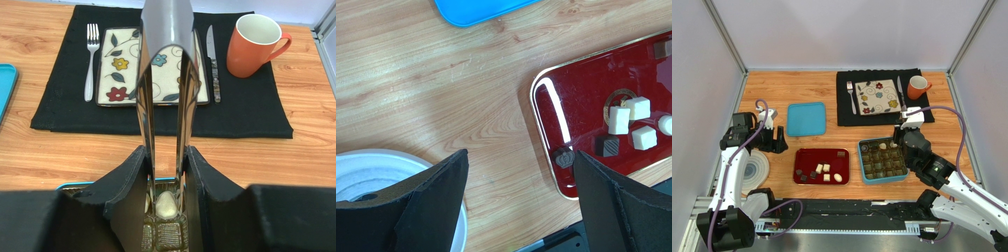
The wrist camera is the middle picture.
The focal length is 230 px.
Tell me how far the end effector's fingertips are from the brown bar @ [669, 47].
approximately 256 mm
